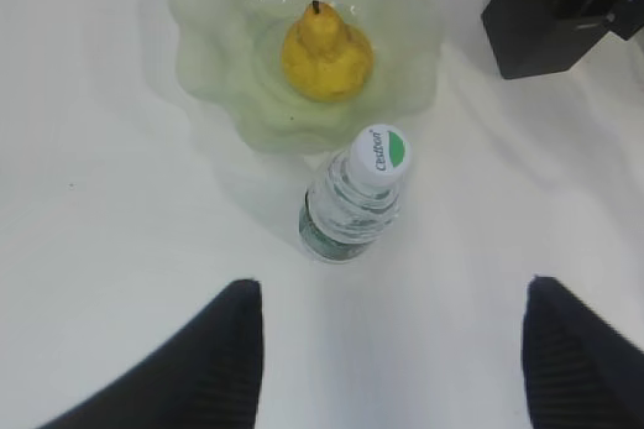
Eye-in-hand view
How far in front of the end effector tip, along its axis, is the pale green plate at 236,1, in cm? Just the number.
42.8
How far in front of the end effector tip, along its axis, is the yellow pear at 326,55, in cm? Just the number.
36.4
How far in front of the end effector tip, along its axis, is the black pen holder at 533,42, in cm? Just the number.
42.1
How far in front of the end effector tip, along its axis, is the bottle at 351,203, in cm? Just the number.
22.2
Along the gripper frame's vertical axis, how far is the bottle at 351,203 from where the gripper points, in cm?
7.8 down
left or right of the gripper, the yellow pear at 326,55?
left
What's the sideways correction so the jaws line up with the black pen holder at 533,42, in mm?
122 to the right
